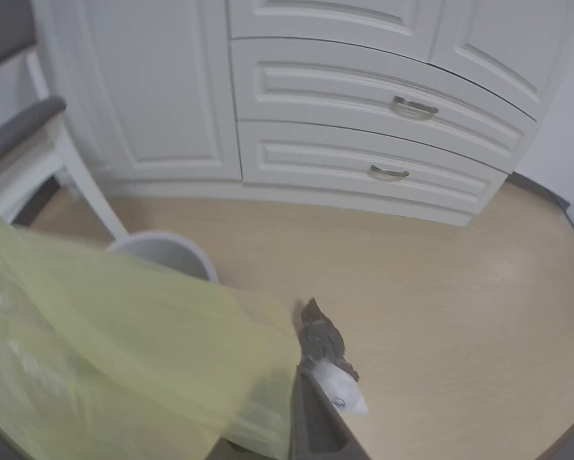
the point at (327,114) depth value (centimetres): 46
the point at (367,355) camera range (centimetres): 39
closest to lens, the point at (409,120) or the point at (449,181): point at (409,120)
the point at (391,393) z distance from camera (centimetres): 33
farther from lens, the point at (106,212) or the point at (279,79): point at (279,79)
